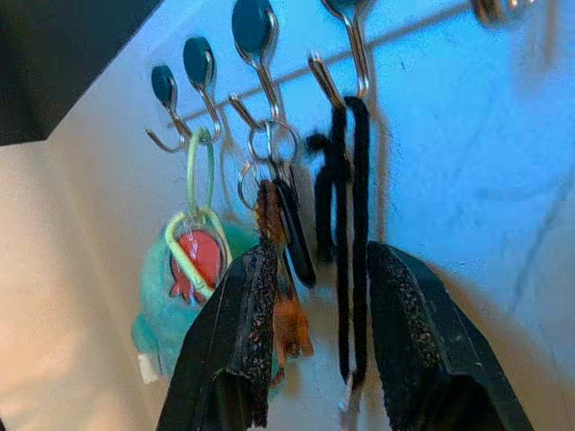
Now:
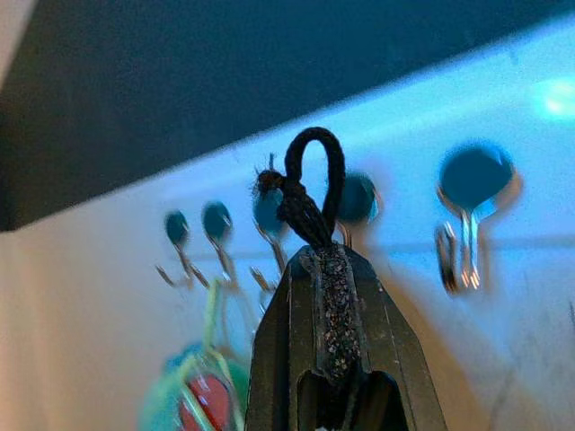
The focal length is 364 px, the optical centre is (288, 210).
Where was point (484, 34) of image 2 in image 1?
out of view
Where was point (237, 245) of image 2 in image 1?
[223, 84]
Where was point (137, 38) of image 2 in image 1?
out of view
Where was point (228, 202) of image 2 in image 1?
[207, 29]
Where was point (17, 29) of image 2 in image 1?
out of view
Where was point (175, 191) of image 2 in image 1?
[157, 39]
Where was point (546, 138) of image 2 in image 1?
out of view
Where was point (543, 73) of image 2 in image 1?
out of view
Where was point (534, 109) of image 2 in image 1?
out of view
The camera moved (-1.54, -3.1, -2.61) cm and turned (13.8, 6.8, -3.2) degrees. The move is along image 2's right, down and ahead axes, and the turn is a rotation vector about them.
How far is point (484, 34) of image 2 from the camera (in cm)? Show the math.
Same point in image 1: out of view, so can't triangulate
Depth ~ 9.6 cm
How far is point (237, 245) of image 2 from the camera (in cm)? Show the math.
Same point in image 1: (223, 84)
Lens distortion: small
Without the rotation = (223, 84) rotated by (-13.8, -6.8, 3.2) degrees = (186, 170)
Disparity in y = 170 - 245 = -75 px
Pixels from centre = 170 - 210 = -40 px
Depth = (focal length * move down - pixels from centre * move ahead) / disparity = (364 * (-3.1) - (-40) * (-2.61)) / (-75) = (-1128.4 - 104.4) / (-75) = -1232.8 / (-75) = 16.4 cm
